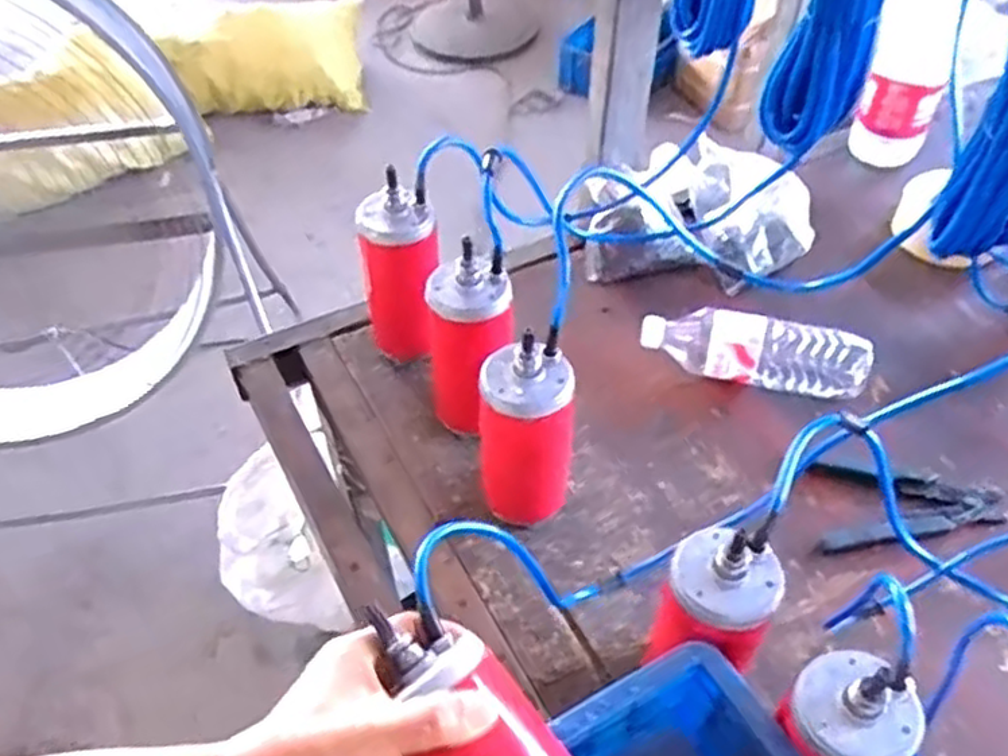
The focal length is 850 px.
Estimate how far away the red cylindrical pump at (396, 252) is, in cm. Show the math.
Edges: (388, 165), (416, 360)
Actual size ≈ 20.1 cm
Apparent size = √((416 - 388)² + (360 - 165)²) = 197 px
Distance from the camera = focal length × actual size / apparent size = 850 × 20.1 / 197 = 86.7 cm
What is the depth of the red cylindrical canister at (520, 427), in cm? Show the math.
Edges: (525, 331), (525, 527)
Actual size ≈ 17.0 cm
Apparent size = 527 - 331 = 196 px
Distance from the camera = focal length × actual size / apparent size = 850 × 17.0 / 196 = 73.7 cm
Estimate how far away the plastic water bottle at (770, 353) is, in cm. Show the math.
Edges: (640, 330), (870, 374)
Actual size ≈ 24.5 cm
Apparent size = √((870 - 640)² + (374 - 330)²) = 234 px
Distance from the camera = focal length × actual size / apparent size = 850 × 24.5 / 234 = 89.0 cm
